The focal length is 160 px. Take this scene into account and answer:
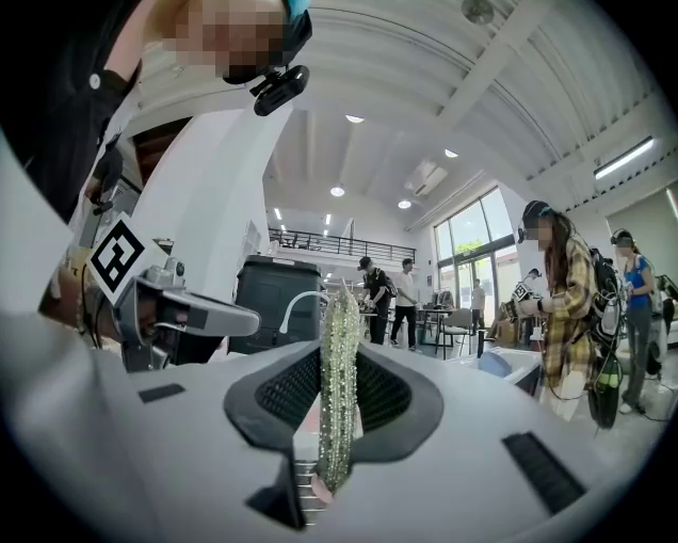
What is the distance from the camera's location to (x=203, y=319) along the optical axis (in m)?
0.11

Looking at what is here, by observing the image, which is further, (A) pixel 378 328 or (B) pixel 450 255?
(B) pixel 450 255

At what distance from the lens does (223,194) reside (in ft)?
1.84

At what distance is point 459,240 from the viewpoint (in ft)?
15.71

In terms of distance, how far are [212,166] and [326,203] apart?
5.74m

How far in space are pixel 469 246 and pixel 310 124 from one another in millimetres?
6007

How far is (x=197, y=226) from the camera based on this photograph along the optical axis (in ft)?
1.68

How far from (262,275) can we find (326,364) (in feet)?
3.17

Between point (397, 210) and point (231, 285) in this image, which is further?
point (397, 210)

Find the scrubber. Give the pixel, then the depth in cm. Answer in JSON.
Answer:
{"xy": [337, 371], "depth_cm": 8.0}

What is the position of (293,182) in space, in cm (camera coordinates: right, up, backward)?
(-172.4, 335.7, -548.5)

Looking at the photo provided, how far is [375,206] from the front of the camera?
6.43 meters

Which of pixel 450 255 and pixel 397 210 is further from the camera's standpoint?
pixel 397 210

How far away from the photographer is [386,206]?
6.48 m

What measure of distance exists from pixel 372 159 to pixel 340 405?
5.63 m

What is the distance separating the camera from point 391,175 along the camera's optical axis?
4786 millimetres

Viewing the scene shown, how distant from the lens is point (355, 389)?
0.276 feet

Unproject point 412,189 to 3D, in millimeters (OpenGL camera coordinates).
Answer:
(2677, 2979, -5160)
